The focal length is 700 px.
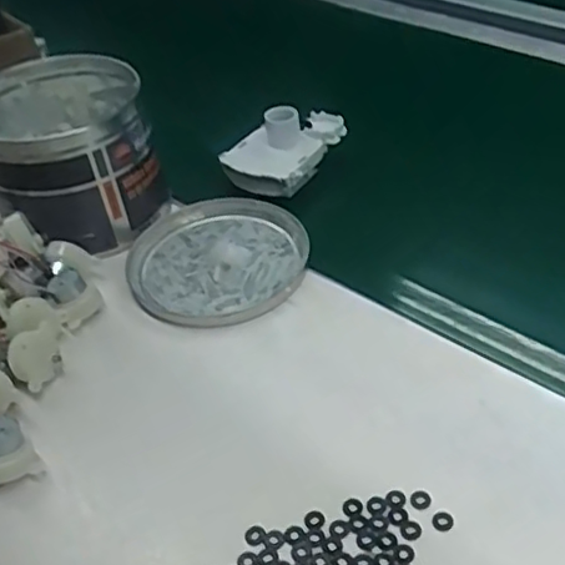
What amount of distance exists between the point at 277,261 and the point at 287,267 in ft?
0.042

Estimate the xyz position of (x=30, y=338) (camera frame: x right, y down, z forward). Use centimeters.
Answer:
(-15.3, 3.5, 44.1)

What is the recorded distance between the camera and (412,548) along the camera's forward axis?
33.9 centimetres

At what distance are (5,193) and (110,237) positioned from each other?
75 millimetres

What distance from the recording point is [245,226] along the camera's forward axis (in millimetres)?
550

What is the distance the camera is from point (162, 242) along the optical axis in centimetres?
54.6

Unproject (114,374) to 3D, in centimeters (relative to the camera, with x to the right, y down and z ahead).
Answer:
(-10.8, 6.0, 46.0)

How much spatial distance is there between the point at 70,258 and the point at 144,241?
0.192ft

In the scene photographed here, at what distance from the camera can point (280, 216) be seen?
1.839 feet

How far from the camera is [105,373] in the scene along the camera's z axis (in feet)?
1.510

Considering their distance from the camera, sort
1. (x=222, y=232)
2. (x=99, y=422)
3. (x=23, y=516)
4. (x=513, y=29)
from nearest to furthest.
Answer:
(x=23, y=516), (x=99, y=422), (x=222, y=232), (x=513, y=29)

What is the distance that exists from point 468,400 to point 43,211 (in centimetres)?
31.9

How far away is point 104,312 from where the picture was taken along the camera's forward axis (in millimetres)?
491

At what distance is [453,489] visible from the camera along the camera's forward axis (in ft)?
1.177

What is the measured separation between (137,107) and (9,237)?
4.91 inches

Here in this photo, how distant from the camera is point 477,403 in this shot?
15.81 inches

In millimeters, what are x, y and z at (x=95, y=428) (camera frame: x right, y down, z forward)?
(-113, 89, 429)

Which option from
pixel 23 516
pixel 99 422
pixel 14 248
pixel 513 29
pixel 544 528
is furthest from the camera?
pixel 513 29

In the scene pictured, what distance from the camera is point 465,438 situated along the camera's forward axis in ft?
1.252

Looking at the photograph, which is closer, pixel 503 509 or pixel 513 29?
pixel 503 509

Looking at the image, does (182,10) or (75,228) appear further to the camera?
(182,10)

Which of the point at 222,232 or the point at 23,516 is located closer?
the point at 23,516

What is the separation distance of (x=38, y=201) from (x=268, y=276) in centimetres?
16.6
